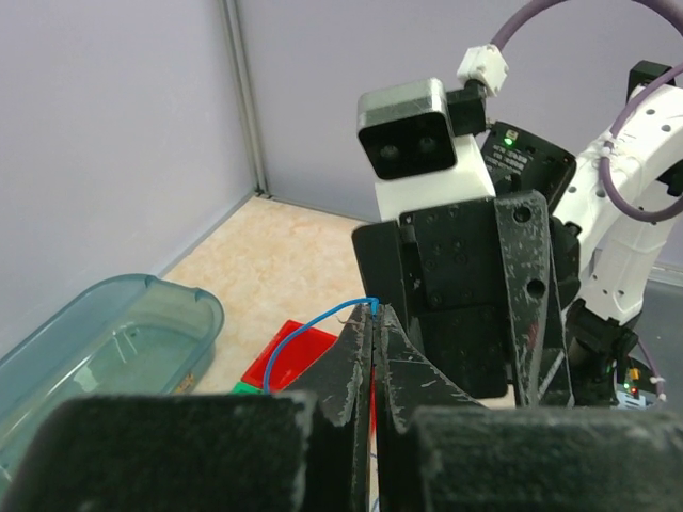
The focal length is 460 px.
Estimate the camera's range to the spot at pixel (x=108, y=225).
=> about 79.2 centimetres
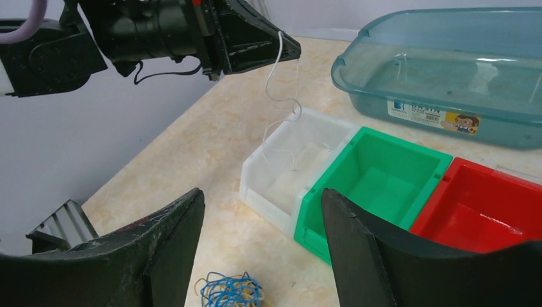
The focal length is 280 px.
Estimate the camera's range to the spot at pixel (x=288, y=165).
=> about 49.0 centimetres
